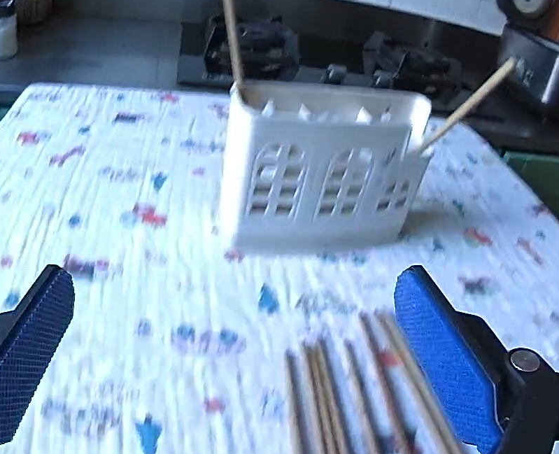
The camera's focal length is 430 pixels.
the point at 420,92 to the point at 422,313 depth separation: 84 cm
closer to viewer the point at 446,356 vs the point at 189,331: The point at 446,356
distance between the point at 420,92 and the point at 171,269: 80 cm
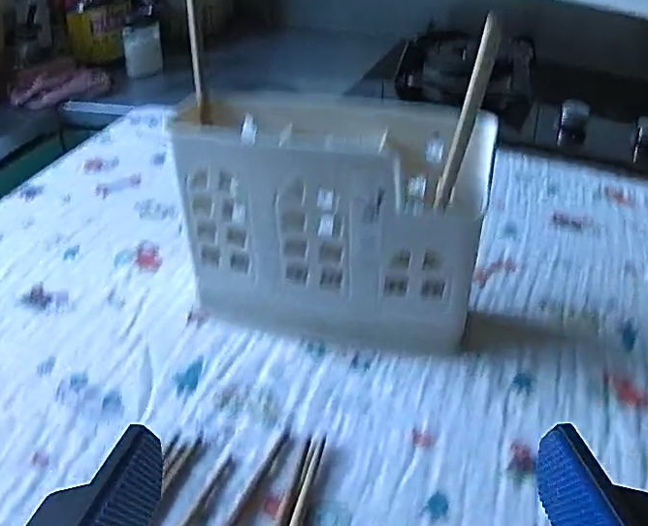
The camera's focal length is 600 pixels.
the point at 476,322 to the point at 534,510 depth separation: 13 cm
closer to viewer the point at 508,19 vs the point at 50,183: The point at 50,183
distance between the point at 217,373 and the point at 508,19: 94 cm
